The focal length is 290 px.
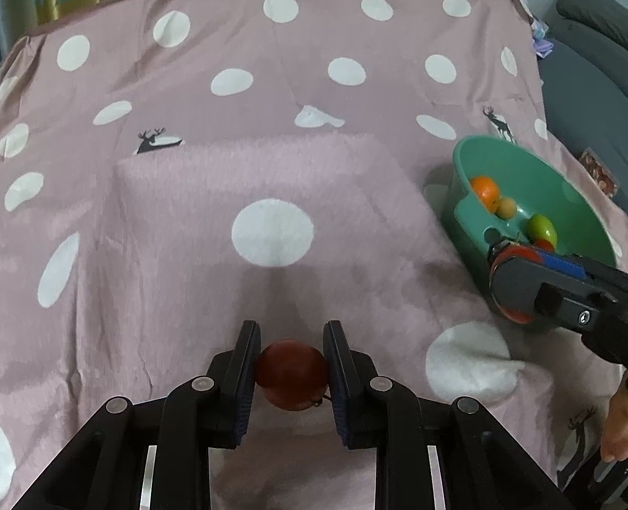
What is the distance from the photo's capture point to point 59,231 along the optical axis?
0.198m

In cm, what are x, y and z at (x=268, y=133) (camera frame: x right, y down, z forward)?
(-5.3, -14.3, 32.0)

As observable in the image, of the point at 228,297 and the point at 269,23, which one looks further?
the point at 269,23

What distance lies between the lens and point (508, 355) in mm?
155

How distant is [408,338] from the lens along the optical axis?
0.189 m

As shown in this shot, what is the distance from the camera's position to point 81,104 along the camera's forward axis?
0.331 meters

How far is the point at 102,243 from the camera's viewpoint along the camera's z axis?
18.4 centimetres

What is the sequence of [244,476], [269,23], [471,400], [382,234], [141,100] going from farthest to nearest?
[269,23], [141,100], [382,234], [244,476], [471,400]

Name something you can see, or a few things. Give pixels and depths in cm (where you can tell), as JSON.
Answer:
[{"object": "spotted cloth", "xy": [248, 157], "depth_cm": 26.3}, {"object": "bowl", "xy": [579, 209]}]

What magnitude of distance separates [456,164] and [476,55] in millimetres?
471

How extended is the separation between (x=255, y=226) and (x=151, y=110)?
293mm

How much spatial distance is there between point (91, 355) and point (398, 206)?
261mm

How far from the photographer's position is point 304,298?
0.206 metres

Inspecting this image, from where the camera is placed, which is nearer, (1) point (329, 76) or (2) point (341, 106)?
(2) point (341, 106)

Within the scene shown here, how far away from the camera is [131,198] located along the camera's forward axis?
8.82 inches

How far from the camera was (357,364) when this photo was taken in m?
0.091

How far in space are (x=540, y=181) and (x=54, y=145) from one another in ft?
2.175

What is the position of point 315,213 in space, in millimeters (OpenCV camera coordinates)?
(2, -37, 254)
